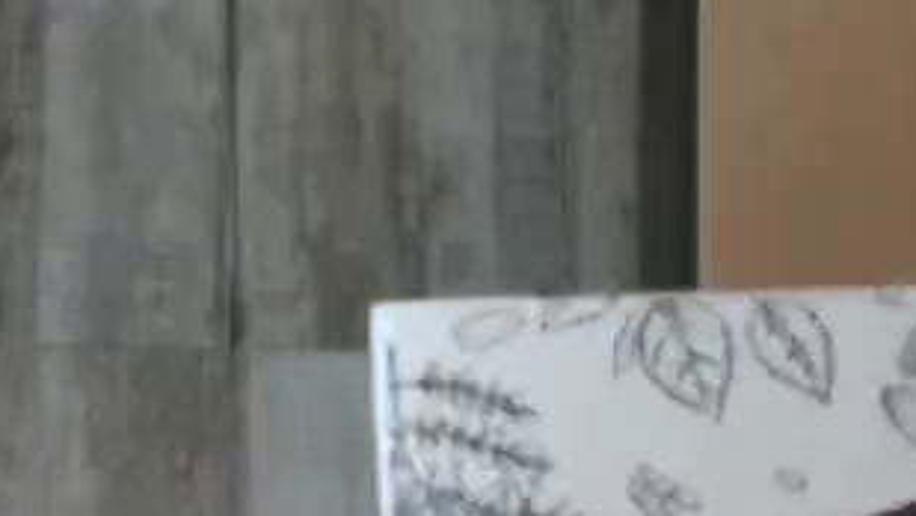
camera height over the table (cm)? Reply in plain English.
The camera is at 36.9 cm.
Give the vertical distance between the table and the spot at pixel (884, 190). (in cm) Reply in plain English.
Its height is 0.0 cm.
